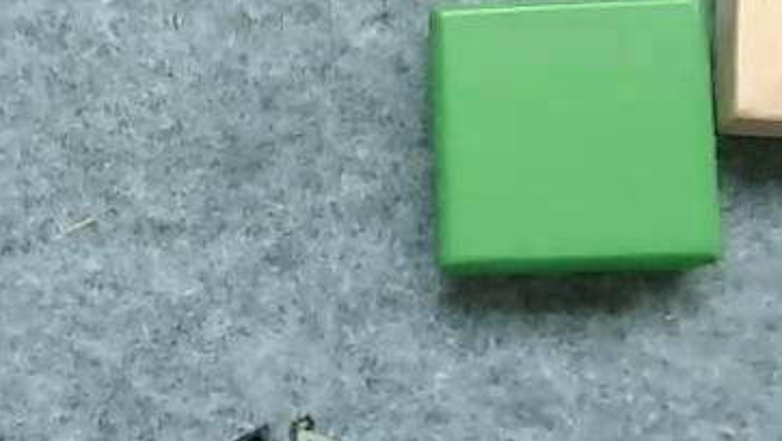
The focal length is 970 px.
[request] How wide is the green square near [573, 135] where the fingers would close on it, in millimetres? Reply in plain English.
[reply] Width-wise, the green square near [573, 135] comes in at 35 mm.
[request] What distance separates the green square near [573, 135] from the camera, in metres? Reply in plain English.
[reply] Along the camera's viewing axis, the green square near [573, 135] is 0.124 m out.
